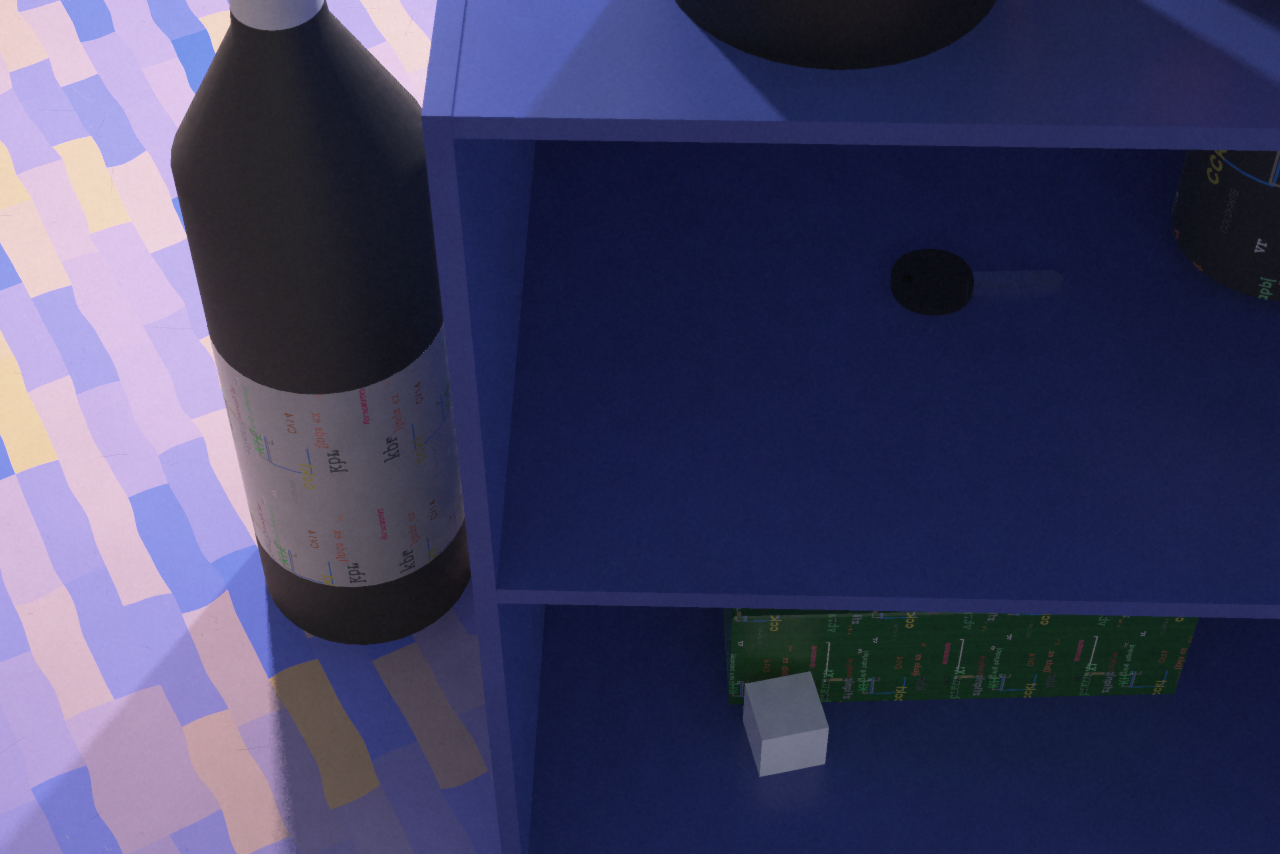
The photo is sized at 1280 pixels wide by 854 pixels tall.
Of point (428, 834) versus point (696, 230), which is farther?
point (428, 834)

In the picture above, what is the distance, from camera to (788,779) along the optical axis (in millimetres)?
849

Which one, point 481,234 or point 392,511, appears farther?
point 392,511

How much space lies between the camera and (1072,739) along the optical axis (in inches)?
33.85

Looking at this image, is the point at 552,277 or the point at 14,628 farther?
the point at 14,628

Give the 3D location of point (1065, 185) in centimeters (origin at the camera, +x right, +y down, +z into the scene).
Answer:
(15.1, -8.6, 78.4)

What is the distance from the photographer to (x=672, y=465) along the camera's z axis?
70.3 centimetres

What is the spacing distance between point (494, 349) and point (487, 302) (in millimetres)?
28

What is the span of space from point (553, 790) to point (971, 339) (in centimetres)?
24.7

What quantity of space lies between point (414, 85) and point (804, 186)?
386mm

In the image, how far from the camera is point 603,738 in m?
0.86

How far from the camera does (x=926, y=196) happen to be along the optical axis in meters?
0.78

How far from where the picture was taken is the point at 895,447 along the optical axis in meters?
0.71

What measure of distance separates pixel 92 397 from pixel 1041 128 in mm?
576

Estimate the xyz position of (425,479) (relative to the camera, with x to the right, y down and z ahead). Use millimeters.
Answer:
(-81, 20, 840)

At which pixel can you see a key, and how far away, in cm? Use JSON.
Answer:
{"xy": [951, 281], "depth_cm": 74.9}

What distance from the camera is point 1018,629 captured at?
835 mm

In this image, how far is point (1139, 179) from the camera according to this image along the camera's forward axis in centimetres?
78.6
